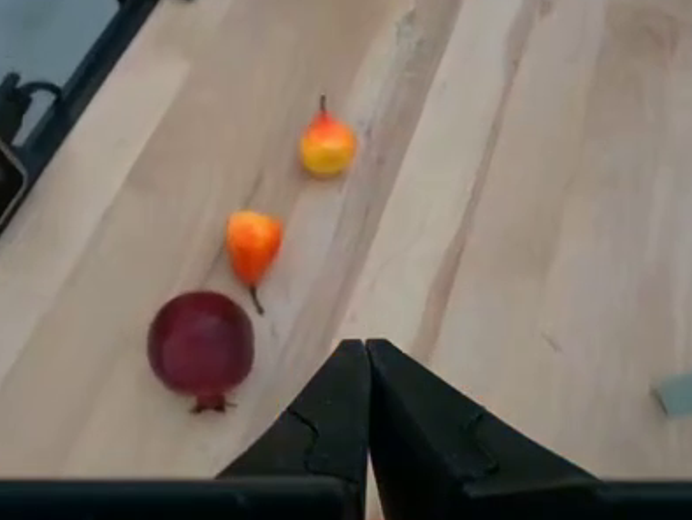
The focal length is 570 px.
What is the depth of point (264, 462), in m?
0.060
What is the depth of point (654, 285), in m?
0.304
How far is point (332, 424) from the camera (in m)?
0.070
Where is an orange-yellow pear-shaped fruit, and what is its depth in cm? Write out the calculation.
Pixel: (329, 141)
Endpoints: (313, 174), (340, 121)
Apparent size = √((340 − 313)² + (174 − 121)²) = 59 px
Real size ≈ 3.2 cm
Depth = focal length × real size ÷ apparent size = 570 × 3.2 ÷ 59 = 30.9 cm
